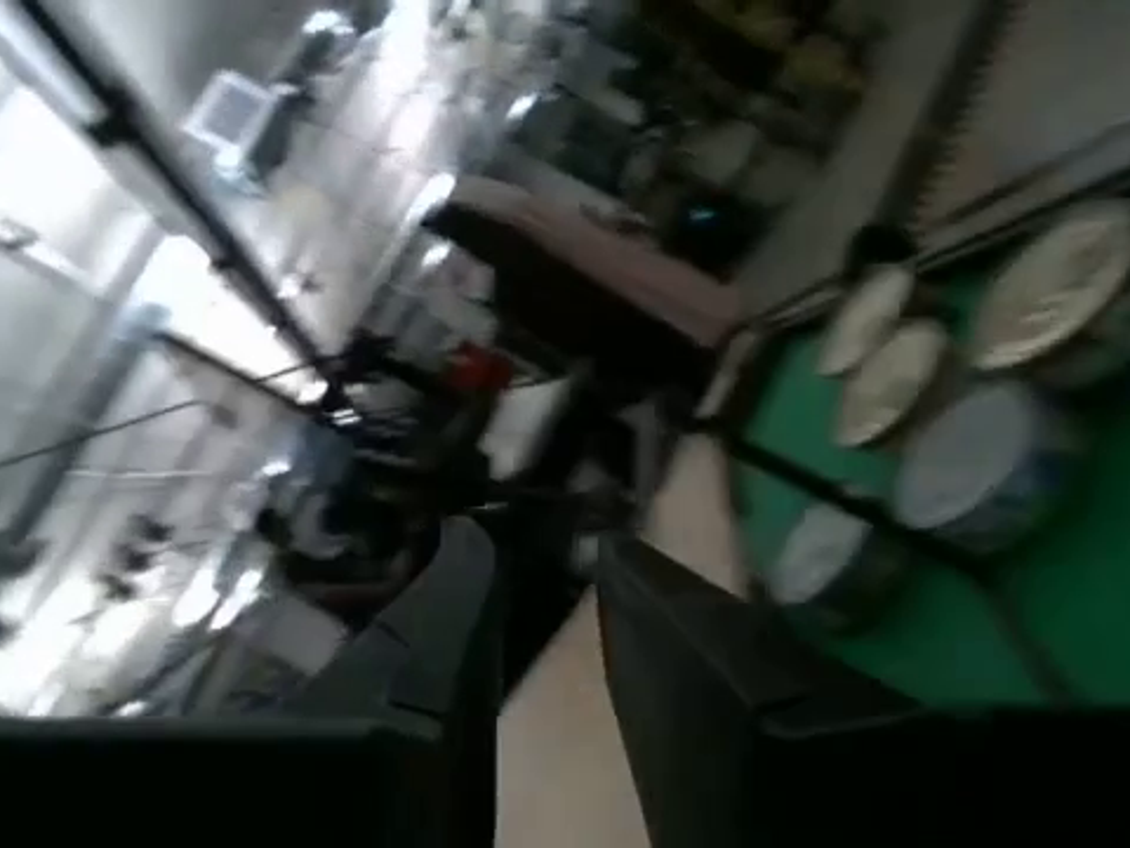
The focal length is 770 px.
Operator: What's the distance from my viewpoint to the gold-lidded tin located at (902,385), in centimeters? Leave out the unit.
Robot: 43.4
Operator: depth of the canned seafood tin located at (987,469)
(Unit: centimeters) Leave out the unit.
Robot: 34.8
Operator: Measure the width of the canned seafood tin located at (987,469) from the image. (Unit: centimeters) Leave out the unit.
Robot: 7.7
